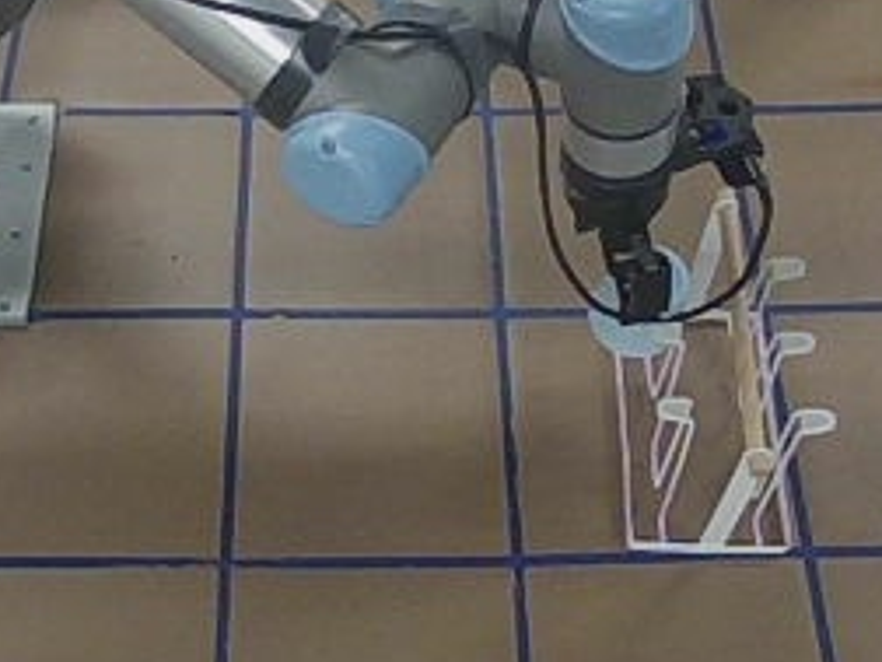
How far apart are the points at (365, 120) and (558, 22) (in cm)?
14.1
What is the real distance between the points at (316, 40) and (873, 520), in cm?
64.8
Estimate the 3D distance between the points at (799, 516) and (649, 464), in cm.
12.8
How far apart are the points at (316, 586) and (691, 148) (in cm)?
45.3
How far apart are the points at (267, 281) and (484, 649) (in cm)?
39.3
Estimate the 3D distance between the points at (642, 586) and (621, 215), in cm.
32.5
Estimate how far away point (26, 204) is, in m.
1.224
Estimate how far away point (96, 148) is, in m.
1.272
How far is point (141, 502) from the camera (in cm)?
108.7
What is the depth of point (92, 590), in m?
1.049
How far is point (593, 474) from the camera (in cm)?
109.5
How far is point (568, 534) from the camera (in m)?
1.066
